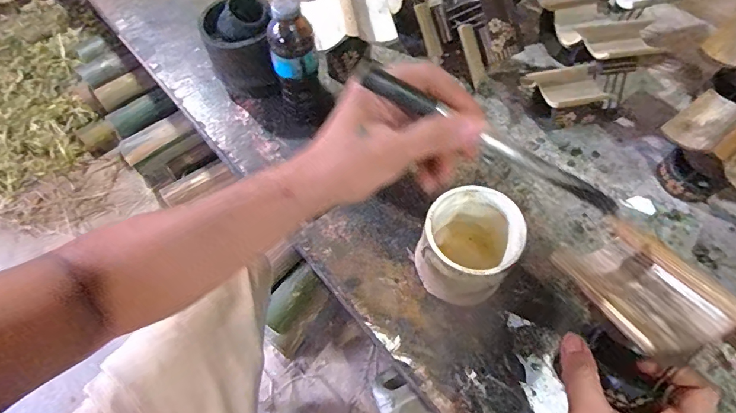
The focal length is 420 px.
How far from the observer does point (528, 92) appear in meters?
0.63

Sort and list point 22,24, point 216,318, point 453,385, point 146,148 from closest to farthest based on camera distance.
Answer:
point 453,385
point 216,318
point 146,148
point 22,24

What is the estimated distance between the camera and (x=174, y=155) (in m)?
0.92

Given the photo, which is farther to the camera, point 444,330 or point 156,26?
point 156,26

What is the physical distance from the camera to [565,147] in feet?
1.93

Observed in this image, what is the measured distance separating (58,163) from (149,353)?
92.6cm

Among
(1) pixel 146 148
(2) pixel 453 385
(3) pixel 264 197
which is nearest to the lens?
(3) pixel 264 197

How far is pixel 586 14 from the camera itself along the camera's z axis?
609mm

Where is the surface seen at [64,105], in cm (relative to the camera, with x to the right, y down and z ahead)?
(-84.7, -28.2, 116.6)

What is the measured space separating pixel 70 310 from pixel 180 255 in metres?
0.08

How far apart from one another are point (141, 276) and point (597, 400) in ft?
1.12

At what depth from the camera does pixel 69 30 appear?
4.226ft

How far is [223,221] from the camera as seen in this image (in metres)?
0.31

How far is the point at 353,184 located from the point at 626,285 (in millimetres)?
211

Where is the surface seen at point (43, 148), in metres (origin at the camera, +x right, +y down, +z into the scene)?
(-0.899, -0.160, 1.157)

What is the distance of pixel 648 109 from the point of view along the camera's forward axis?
0.61 m

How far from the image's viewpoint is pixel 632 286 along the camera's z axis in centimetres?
30.0

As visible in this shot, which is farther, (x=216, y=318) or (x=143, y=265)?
(x=216, y=318)

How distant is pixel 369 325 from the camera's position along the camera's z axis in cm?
47.9

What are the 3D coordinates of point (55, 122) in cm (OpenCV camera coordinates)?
(-87.7, -23.7, 117.2)

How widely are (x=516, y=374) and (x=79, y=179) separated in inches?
49.04

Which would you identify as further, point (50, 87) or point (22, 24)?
point (22, 24)

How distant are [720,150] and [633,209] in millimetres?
124
